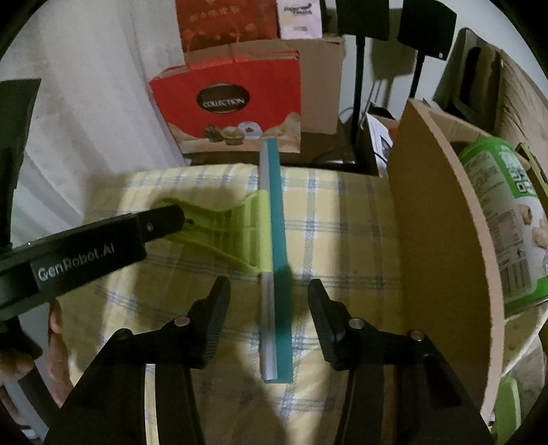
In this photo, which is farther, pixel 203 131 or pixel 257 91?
pixel 203 131

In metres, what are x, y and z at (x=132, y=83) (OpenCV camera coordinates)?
(-0.226, -0.240, 0.236)

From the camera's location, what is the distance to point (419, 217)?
125mm

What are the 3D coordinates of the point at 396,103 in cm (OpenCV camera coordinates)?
(55.2, -53.4, 66.7)

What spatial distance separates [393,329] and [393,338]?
0.076 metres

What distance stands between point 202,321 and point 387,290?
5.31 inches

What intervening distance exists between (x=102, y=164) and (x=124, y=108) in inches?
4.08

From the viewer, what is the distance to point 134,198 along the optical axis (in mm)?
218

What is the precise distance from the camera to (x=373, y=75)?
1.981ft

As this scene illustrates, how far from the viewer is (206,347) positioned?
6.6 centimetres

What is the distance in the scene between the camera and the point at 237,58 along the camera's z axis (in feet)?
1.026

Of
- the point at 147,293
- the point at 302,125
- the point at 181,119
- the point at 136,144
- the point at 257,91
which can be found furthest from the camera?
the point at 302,125

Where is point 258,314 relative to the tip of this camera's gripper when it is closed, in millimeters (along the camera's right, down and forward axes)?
(-8, 26, 14)

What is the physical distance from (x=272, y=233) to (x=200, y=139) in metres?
0.419

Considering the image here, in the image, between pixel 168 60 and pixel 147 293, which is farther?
pixel 168 60

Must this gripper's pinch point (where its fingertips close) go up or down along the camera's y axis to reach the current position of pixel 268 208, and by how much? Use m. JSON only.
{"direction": "up", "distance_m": 0.052}

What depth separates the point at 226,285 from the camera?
0.349 feet

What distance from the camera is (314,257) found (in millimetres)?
161

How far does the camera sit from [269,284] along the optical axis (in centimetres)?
14.9

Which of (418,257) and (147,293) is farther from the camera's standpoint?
(147,293)

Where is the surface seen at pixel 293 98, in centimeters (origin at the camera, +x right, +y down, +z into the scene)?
(5.0, -25.6, 36.1)

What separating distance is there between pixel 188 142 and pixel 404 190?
49.6 centimetres

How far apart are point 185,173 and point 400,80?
2.940 ft

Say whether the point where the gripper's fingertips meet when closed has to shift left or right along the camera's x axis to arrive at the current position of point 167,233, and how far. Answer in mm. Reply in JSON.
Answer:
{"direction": "left", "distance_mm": 66}

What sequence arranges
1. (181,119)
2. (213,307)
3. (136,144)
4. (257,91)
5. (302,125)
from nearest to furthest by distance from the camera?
1. (213,307)
2. (136,144)
3. (257,91)
4. (181,119)
5. (302,125)

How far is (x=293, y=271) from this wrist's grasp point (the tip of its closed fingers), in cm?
3.3

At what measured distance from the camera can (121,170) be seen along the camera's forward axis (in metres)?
0.304
